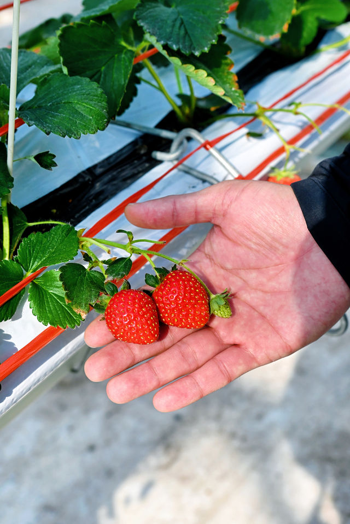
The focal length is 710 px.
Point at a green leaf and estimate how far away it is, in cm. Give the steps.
Position in the image: (208, 69)
Opposite edges: (148, 34), (243, 96)
Span in the image = √((243 − 148)² + (96 − 34)²) = 113 px
Real span ≈ 7.5 cm
Depth = focal length × real span ÷ span in the image = 710 × 7.5 ÷ 113 = 47.1 cm
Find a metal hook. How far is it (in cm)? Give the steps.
Position in the image: (181, 149)
Opposite edges: (117, 118), (238, 175)
Span in the image = √((238 − 117)² + (175 − 118)²) = 134 px
Real span ≈ 9.5 cm
Depth = focal length × real span ÷ span in the image = 710 × 9.5 ÷ 134 = 50.3 cm
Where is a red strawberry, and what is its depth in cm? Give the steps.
Position in the image: (182, 301)
Opposite edges: (164, 277), (201, 327)
Span in the image = √((201 − 164)² + (327 − 277)²) = 62 px
Real span ≈ 3.6 cm
Depth = focal length × real span ÷ span in the image = 710 × 3.6 ÷ 62 = 41.2 cm
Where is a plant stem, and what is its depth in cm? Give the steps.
Position in the image: (164, 90)
Opposite edges: (144, 59), (184, 121)
Span in the image = √((184 − 144)² + (121 − 59)²) = 74 px
Real span ≈ 5.4 cm
Depth = focal length × real span ÷ span in the image = 710 × 5.4 ÷ 74 = 51.8 cm
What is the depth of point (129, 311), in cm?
39.8
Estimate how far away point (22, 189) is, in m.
0.473
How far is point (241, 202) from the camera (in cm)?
47.1
